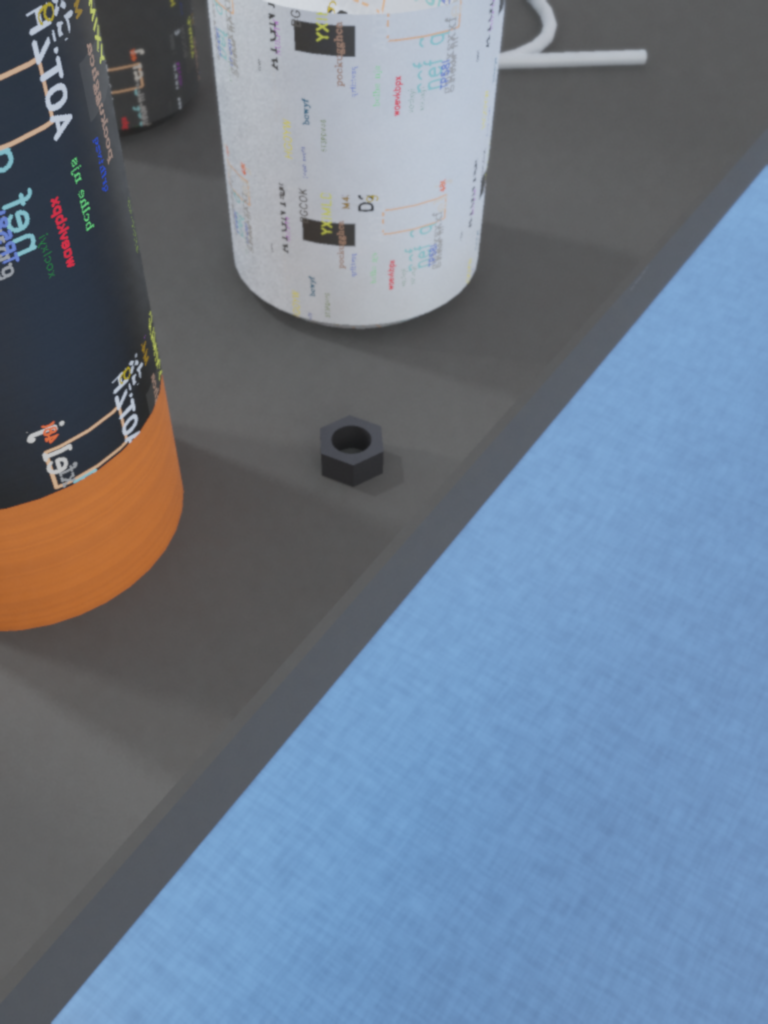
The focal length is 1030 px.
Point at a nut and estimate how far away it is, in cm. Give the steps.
Position in the image: (351, 438)
Edge pixels: (321, 452), (383, 449)
Apparent span = √((383 − 321)² + (452 − 449)²) = 62 px
Real span ≈ 1.6 cm
Distance from the camera = focal length × real span ÷ apparent span = 1030 × 1.6 ÷ 62 = 26.6 cm
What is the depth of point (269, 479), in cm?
26.7
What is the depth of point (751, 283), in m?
1.458
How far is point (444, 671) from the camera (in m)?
1.018
